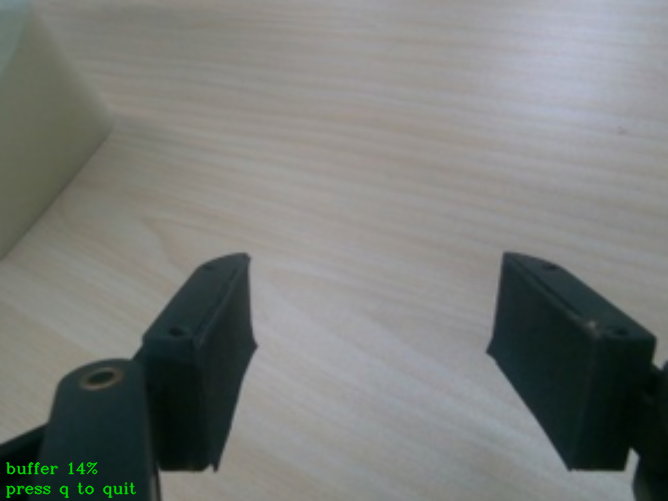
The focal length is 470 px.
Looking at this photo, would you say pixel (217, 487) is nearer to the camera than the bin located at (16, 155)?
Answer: yes
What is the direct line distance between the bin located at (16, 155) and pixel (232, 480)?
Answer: about 7.9 inches
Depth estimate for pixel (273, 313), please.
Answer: about 7.8 inches
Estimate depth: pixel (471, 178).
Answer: about 8.2 inches
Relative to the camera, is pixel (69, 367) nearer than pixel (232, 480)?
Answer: no
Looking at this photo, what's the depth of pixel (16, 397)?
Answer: about 8.1 inches
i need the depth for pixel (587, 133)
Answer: about 8.1 inches
